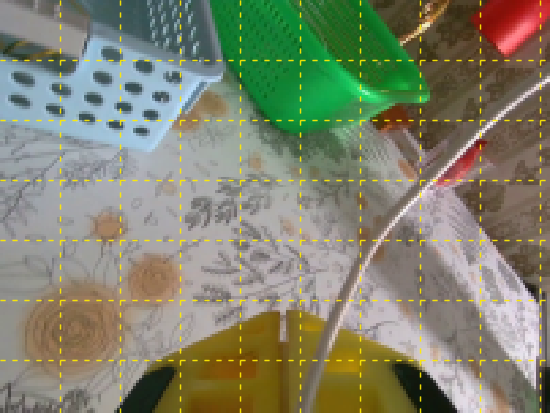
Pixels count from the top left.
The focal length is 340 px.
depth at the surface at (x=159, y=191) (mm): 213
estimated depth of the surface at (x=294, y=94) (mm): 292
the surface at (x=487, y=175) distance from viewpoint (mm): 611
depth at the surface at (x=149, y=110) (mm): 187
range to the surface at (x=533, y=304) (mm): 540
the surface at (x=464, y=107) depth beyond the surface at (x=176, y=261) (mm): 413
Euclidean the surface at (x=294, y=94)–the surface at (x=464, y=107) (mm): 463
